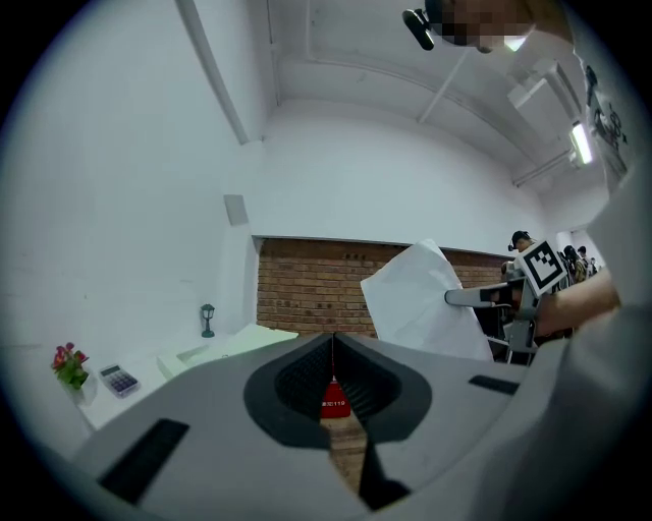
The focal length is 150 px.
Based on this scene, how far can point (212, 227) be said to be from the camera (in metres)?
0.81

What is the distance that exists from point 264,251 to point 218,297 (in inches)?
20.19

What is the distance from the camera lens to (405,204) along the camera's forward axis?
4.002ft

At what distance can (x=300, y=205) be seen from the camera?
3.720ft

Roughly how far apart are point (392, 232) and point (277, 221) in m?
0.91

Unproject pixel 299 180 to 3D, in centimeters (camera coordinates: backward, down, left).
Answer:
(-115.2, -64.3, 23.8)

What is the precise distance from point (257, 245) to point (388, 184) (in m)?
1.25

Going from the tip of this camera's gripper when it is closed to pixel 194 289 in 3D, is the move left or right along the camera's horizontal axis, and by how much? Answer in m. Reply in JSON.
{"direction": "left", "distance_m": 0.733}

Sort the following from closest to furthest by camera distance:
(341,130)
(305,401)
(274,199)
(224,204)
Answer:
1. (305,401)
2. (224,204)
3. (274,199)
4. (341,130)

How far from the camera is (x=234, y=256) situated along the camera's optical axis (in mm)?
1001

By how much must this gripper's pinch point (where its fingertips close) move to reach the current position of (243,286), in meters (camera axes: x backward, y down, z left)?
(-0.888, 0.138, 0.605)

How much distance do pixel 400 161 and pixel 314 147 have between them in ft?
2.78

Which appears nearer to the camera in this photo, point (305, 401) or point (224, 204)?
point (305, 401)

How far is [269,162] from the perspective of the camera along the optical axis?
1.15m

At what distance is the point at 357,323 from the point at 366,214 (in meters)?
0.90

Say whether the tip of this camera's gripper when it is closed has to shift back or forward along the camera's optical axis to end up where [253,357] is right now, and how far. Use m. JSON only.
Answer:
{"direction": "back", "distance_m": 0.041}

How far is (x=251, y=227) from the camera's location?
1070 millimetres

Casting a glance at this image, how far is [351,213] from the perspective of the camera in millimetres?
1166

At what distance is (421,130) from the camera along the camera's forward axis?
1388 millimetres

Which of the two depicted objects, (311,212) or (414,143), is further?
(414,143)

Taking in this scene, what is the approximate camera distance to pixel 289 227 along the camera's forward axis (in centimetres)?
111.2

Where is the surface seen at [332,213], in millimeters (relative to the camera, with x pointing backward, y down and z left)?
(-1153, -359, -33)

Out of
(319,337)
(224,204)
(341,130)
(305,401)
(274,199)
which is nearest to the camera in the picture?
(305,401)

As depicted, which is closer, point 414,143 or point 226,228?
point 226,228

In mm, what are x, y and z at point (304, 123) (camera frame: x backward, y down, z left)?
(-1240, -1378, 245)

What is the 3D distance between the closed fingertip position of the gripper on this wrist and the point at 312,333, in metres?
1.21

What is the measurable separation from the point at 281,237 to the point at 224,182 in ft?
1.88
